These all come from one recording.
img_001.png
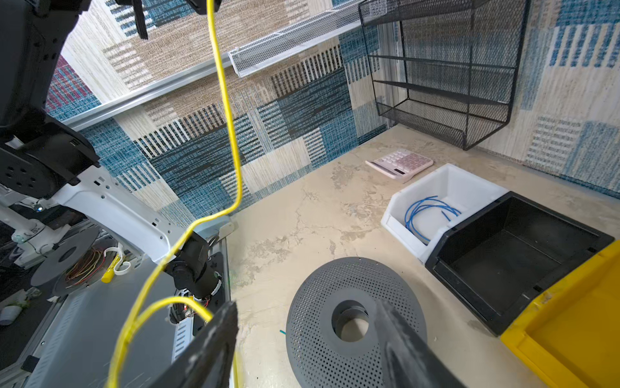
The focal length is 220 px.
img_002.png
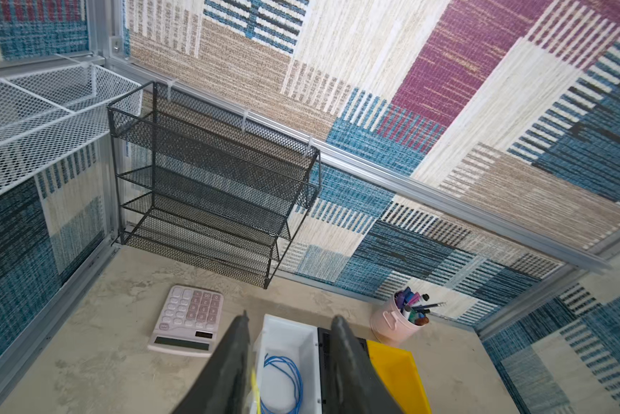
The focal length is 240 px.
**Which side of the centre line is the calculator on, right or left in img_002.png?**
left

